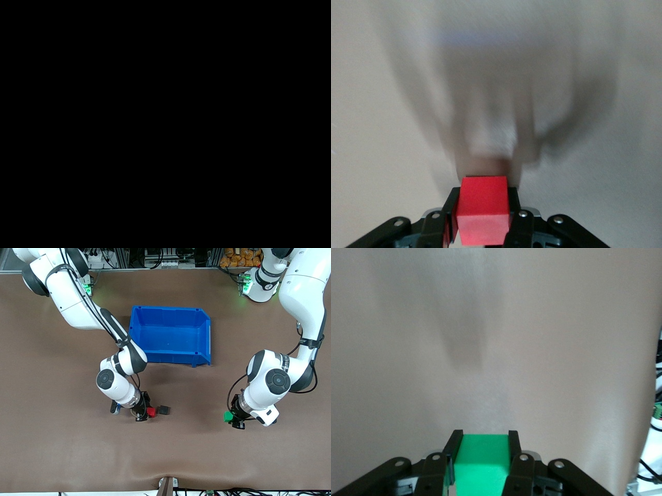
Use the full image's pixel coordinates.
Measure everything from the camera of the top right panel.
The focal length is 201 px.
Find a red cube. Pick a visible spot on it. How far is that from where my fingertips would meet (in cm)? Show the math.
Where the fingertips would meet: at (484, 197), depth ≈ 16.4 cm
Red cube: at (484, 216), depth ≈ 12.7 cm
Ahead = object depth - fingertip depth = 12.7 - 16.4 = -3.7 cm
Right of the fingertips ≈ 0.2 cm
Down from the fingertips ≈ -0.1 cm
Total distance = √(ahead² + right² + down²) = √((-3.7)² + 0.2² + (-0.1)²) = 3.7 cm
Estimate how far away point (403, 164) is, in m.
0.17
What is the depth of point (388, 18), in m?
0.12
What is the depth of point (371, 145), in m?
0.16
